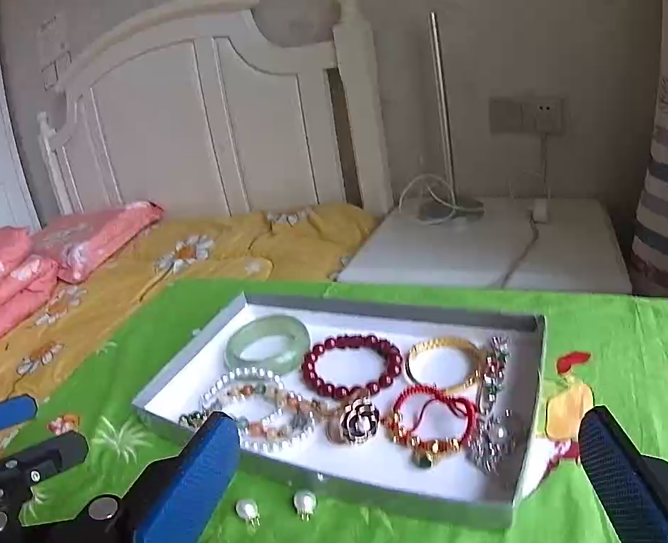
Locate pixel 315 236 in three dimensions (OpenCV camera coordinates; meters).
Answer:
(-0.043, -0.081, 1.022)

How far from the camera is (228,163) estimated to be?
1.28m

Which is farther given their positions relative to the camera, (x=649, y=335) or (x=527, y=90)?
(x=527, y=90)

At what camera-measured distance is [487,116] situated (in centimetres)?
95.2

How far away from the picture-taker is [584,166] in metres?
0.90

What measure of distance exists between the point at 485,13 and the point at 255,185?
2.575 feet

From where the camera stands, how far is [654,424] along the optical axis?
222 millimetres

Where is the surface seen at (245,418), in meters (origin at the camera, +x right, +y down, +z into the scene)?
(-0.066, 0.104, 0.302)

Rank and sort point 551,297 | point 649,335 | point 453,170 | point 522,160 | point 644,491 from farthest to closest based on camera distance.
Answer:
point 453,170 → point 522,160 → point 551,297 → point 649,335 → point 644,491

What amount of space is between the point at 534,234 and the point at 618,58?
0.47m

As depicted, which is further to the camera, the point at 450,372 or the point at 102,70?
the point at 102,70

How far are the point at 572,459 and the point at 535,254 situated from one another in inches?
22.71

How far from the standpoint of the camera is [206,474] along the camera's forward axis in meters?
0.09

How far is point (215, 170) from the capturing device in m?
1.31

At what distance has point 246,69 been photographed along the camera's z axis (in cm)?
110.2

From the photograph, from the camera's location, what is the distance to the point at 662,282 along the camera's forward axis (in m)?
0.61

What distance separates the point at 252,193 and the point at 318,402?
1.06 metres

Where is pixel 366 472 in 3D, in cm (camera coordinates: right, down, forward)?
(1.7, 12.7, 25.8)

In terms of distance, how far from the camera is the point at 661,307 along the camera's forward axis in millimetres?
312

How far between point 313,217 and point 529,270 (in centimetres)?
56.1

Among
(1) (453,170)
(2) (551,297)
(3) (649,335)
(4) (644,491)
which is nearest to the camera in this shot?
(4) (644,491)

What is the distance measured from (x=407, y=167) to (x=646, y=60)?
0.65m
